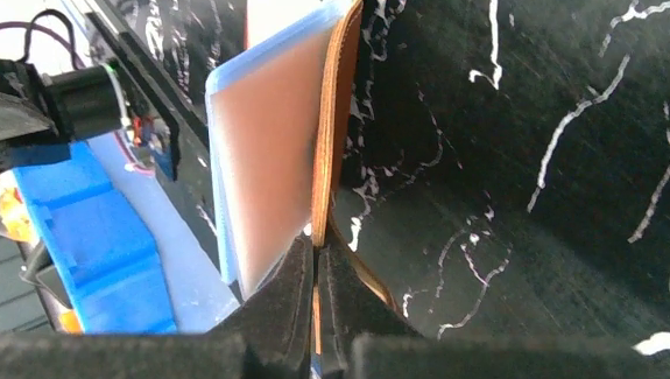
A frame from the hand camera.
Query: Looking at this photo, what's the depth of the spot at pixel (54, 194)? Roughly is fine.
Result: 67 cm.
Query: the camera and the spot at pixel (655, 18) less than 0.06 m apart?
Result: No.
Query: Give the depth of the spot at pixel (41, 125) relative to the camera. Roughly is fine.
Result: 18 cm.
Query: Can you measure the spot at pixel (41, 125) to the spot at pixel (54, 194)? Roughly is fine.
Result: 57 cm.
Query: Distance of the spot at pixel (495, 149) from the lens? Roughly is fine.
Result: 16 cm.
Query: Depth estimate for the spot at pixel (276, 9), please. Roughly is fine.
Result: 21 cm.
